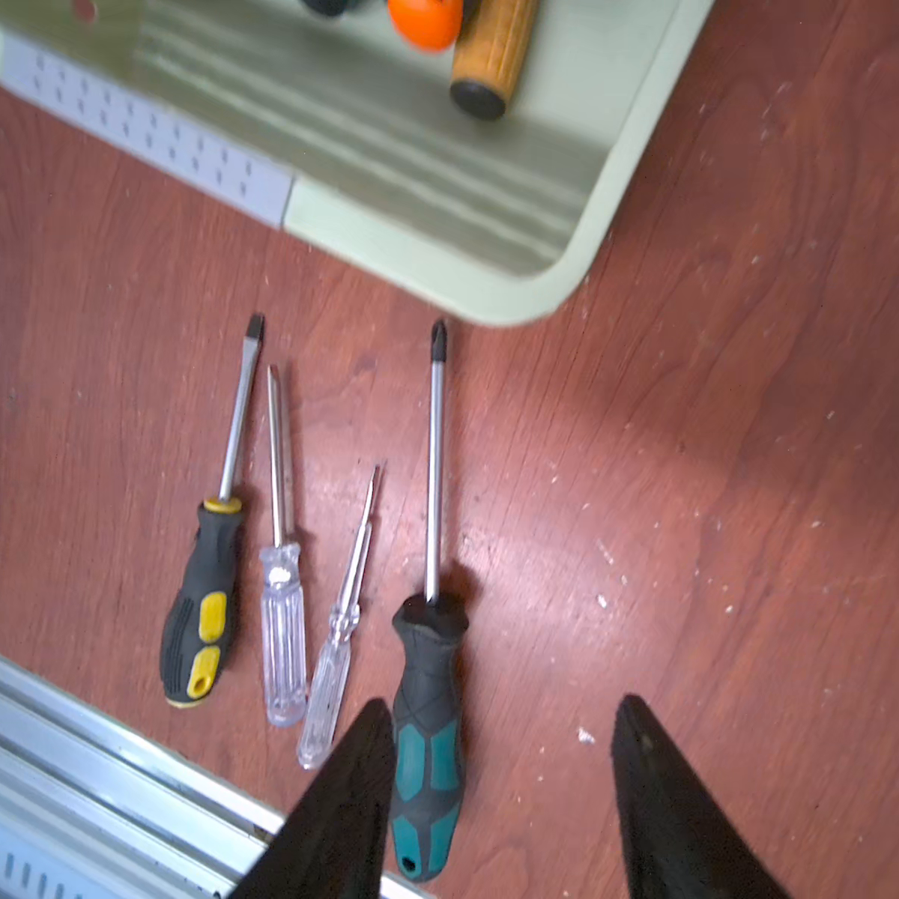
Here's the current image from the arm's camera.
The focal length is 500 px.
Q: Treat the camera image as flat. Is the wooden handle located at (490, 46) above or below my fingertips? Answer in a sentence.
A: The wooden handle located at (490, 46) appears above the fingertips in the camera image.
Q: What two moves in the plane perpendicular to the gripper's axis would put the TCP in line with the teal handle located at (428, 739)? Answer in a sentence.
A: Move 3.3 centimetres left and 9.1 centimetres down.
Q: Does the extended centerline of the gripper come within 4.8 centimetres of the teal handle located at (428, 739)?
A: no
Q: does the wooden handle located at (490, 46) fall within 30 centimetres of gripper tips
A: yes
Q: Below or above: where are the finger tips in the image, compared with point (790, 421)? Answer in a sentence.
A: In the image, the finger tips are below point (790, 421).
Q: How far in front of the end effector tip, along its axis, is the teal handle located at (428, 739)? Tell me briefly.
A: Roughly 6.1 centimetres.
